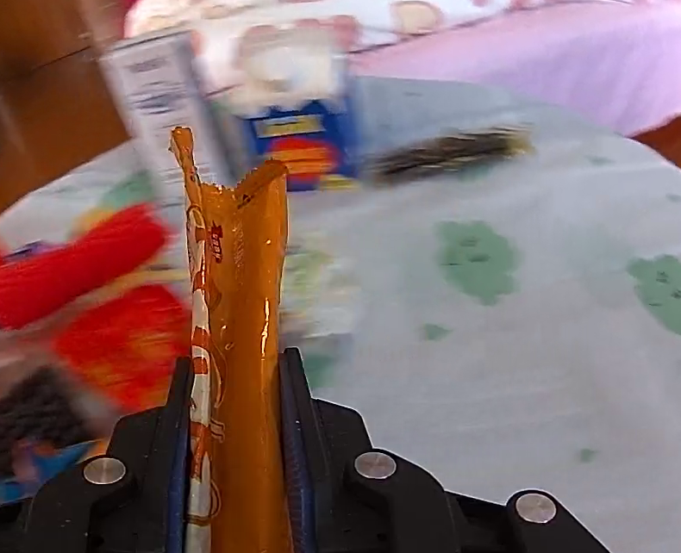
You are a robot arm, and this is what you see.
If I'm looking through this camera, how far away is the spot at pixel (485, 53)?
94.6 centimetres

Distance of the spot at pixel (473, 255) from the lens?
30.3 centimetres

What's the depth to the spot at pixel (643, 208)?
29.4 centimetres

